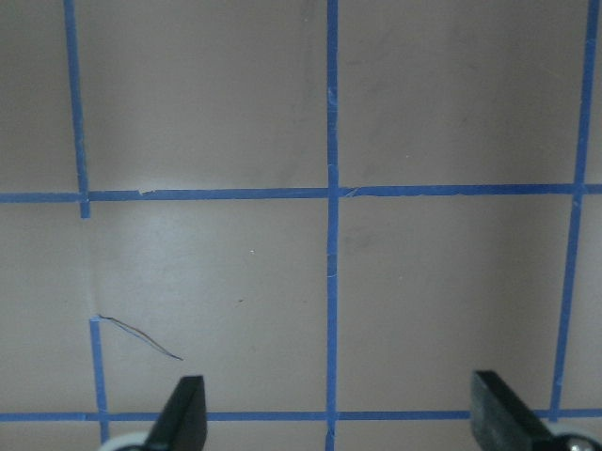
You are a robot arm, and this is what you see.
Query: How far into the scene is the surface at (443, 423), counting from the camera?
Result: Close to 0.468 m.
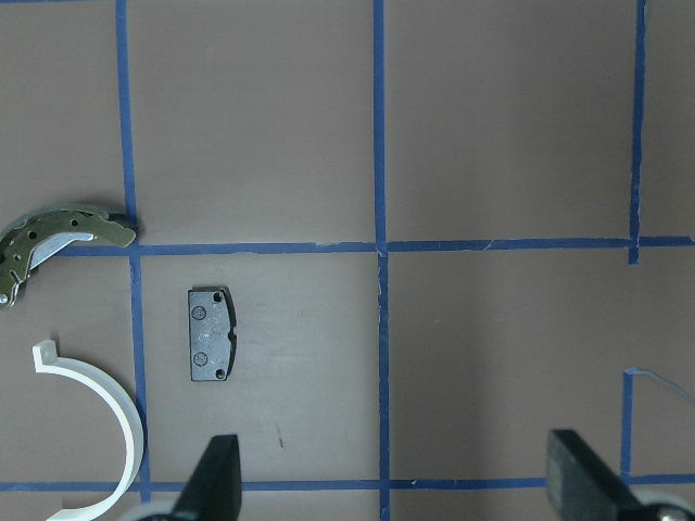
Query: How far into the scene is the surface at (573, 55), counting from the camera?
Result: Close to 0.468 m.
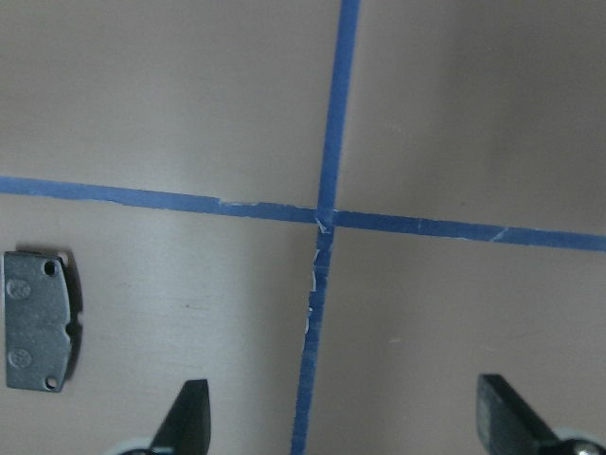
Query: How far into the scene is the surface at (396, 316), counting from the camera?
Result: Close to 0.271 m.
